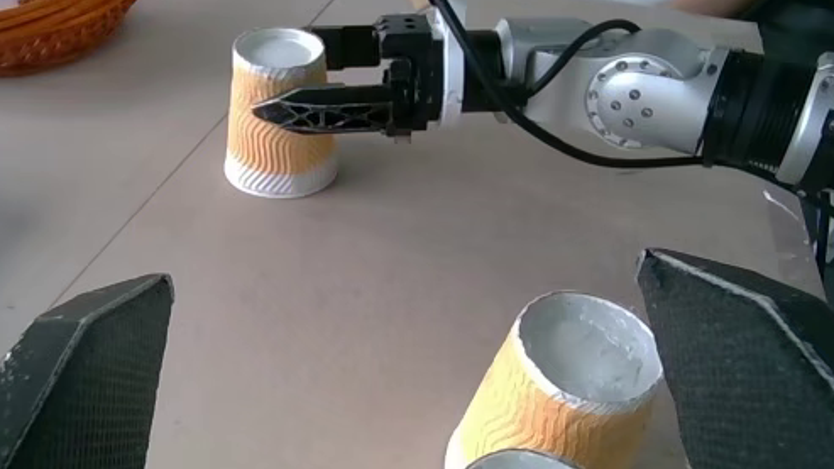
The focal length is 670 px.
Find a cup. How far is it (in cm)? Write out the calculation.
Location: (274, 163)
Edges: (280, 29), (280, 197)
Apparent size = 197 - 29 = 168 px
Actual size: about 9.4 cm
Distance from the camera = focal length * actual size / apparent size = 670 * 9.4 / 168 = 37.5 cm
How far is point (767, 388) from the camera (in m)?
0.07
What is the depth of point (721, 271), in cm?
8.5
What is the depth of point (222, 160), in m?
0.43
